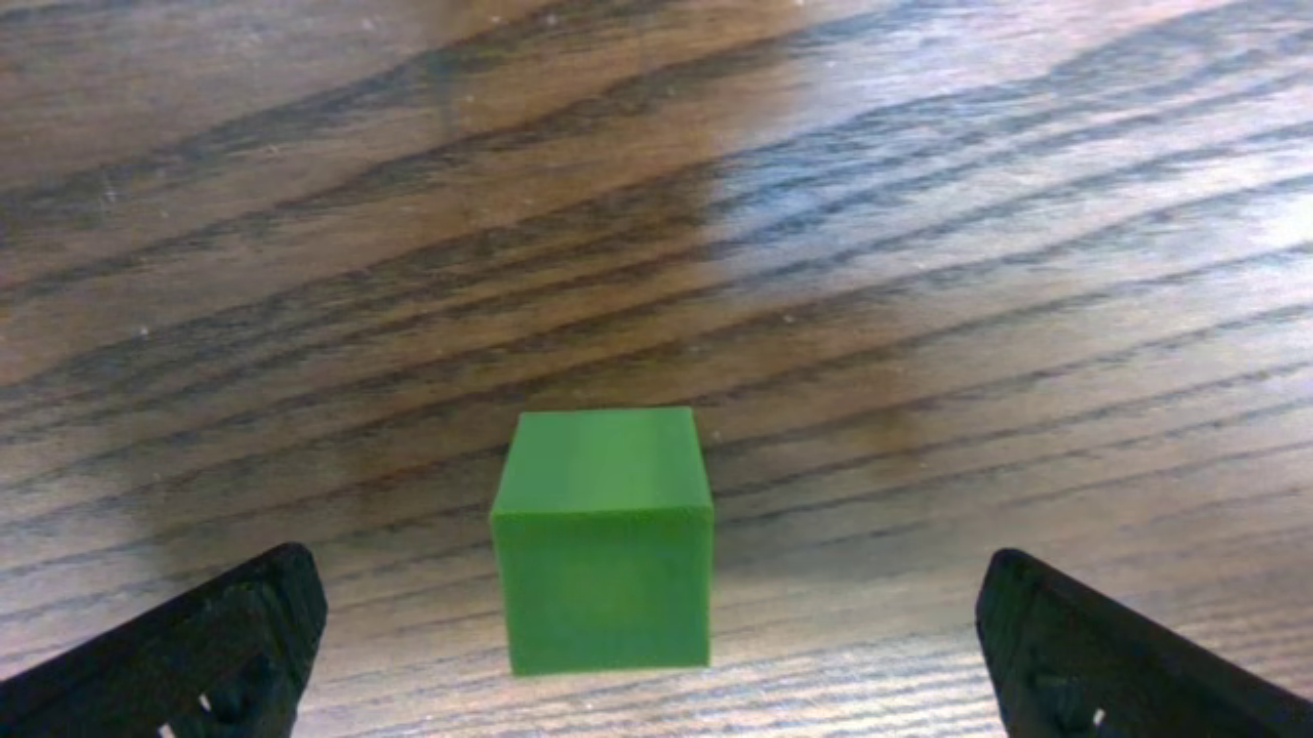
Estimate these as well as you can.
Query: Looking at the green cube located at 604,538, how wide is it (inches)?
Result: Around 1.0 in.
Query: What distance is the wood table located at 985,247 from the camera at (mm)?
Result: Around 95 mm.
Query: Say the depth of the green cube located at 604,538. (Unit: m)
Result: Around 0.080 m.
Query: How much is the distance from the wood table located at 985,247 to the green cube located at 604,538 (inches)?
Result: Around 2.6 in.
